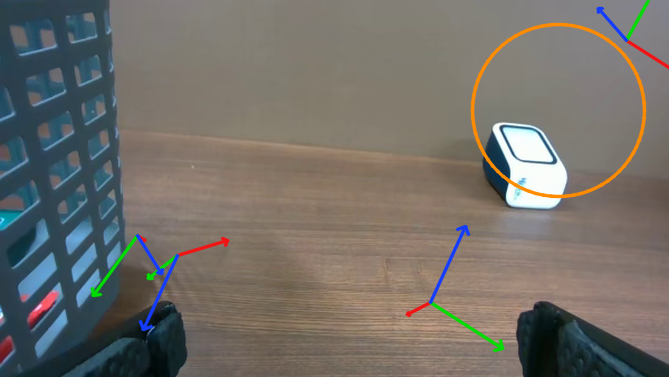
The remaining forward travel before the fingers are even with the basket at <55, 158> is 4.3 inches.
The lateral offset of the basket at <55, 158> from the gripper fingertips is 6.3 inches left.
